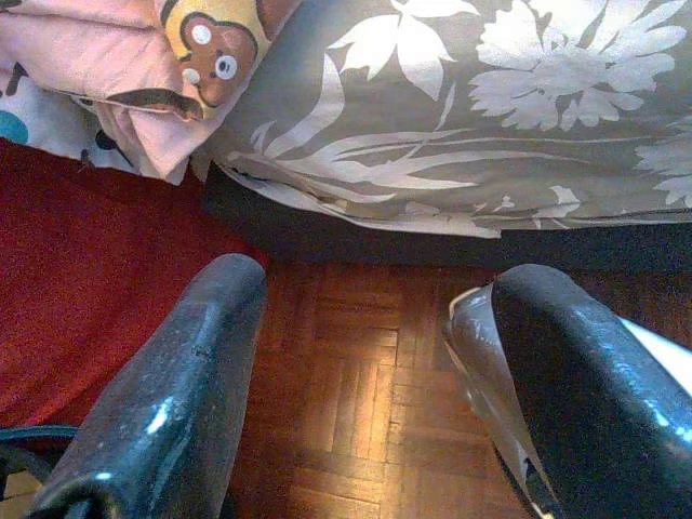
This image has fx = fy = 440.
<question>Depth to the spot at pixel (428, 437), please. Measure in millimetres. No need to be exact. Reply in plain English.</question>
<answer>Somewhere near 563 mm.</answer>
<question>Do you think the spot at pixel (146, 260) or the spot at pixel (528, 268) is closer to the camera? Reply in plain English.</question>
<answer>Should be the spot at pixel (528, 268).</answer>
<question>Taking depth into account, what's the distance between the spot at pixel (607, 116) and the spot at pixel (268, 186)? Measure in millimetres. No need to be exact. Reply in plain English.</question>
<answer>It's about 293 mm.</answer>
<question>Find the depth of the spot at pixel (607, 116). Measure in millimetres. No need to be exact. Reply in plain English.</question>
<answer>It's about 262 mm away.</answer>
<question>Roughly how far is the spot at pixel (146, 260) from the spot at pixel (428, 437) in the actual scene? Measure in millimetres. No need to be exact. Reply in plain English.</question>
<answer>I'd say 419 mm.</answer>
<question>how far is the spot at pixel (42, 396) from the spot at pixel (528, 268) in real life
Measure in millimetres. No need to be exact. Reply in plain English.</question>
<answer>Roughly 493 mm in a straight line.</answer>
<question>Estimate depth: the spot at pixel (131, 280). Measure in millimetres. No need to be exact. Reply in plain English.</question>
<answer>The depth is 489 mm.</answer>
<question>Depth reading at the spot at pixel (268, 186)? Measure in millimetres. No need to be exact. Reply in plain English.</question>
<answer>I'd estimate 431 mm.</answer>
